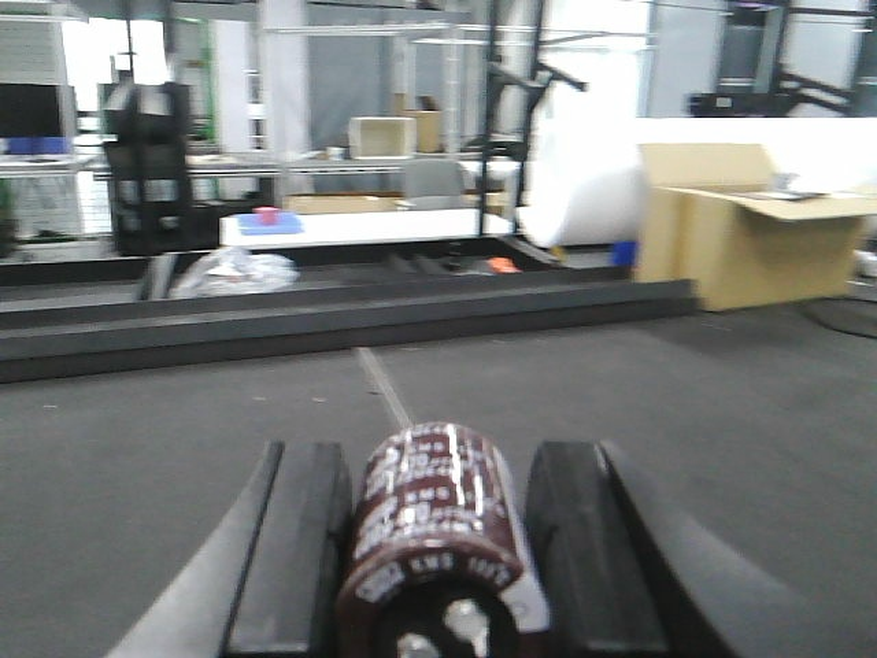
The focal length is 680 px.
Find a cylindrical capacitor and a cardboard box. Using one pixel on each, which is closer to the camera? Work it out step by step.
Cylindrical capacitor: pixel (440, 583), depth: about 8.4 cm
Cardboard box: pixel (750, 252), depth: about 128.6 cm
Compare the depths: 8.4 < 128.6
Closer to the camera: cylindrical capacitor
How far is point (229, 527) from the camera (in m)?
0.090
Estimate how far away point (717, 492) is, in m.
0.762
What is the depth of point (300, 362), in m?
1.100
